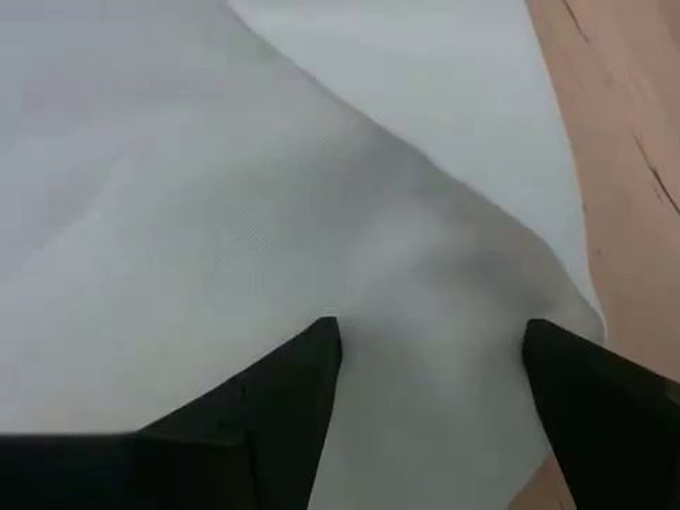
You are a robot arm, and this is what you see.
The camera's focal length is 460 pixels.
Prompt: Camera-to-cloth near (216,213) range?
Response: Approx. 4.2 inches.

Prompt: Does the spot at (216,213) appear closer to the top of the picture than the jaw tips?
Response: Yes.

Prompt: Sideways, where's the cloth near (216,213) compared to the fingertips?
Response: Left: 2.0 inches.

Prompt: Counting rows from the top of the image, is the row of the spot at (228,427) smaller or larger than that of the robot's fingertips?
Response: Larger.

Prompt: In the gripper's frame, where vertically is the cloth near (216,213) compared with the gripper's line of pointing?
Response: Up: 1.1 inches.

